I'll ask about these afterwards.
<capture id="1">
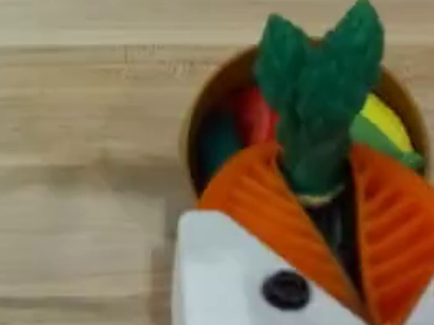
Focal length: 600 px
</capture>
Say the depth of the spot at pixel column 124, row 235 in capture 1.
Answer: I'd say 16.5 in.
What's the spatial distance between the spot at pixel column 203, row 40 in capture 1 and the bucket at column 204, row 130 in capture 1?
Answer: Somewhere around 4.2 in.
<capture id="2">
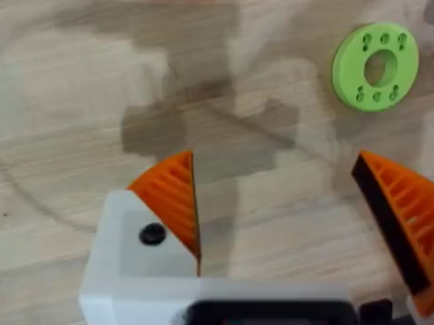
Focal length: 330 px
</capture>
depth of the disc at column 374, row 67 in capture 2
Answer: Approximately 14.5 in.
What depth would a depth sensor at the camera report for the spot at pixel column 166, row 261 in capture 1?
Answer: 16.5 in or so.
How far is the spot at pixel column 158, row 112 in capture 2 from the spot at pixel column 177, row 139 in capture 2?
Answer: Approximately 1.4 in.
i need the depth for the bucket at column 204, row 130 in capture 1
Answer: That's 14.5 in.
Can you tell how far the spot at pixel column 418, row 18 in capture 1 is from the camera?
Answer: 18.3 in from the camera.
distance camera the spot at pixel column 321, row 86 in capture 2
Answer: I'd estimate 14.2 in.
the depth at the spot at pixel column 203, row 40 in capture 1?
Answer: 17.6 in or so.
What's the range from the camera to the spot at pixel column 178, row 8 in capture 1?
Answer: The spot at pixel column 178, row 8 in capture 1 sits about 17.7 in away.
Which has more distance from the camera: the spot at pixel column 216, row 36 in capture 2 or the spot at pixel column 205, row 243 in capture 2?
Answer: The spot at pixel column 205, row 243 in capture 2, it's more distant.
